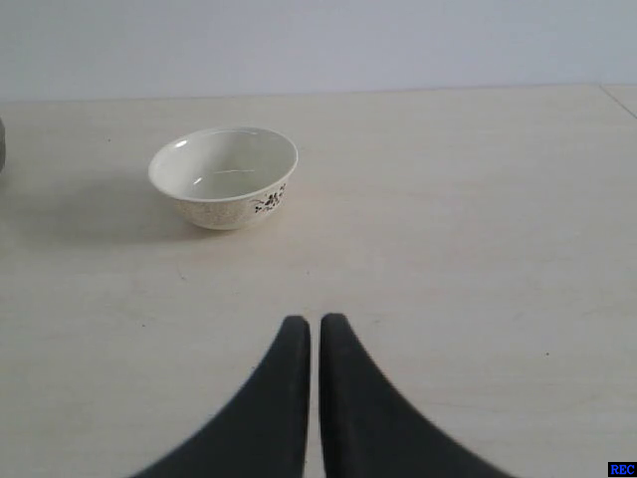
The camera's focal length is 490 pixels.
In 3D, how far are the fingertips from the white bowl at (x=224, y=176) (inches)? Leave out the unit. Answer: 14.6
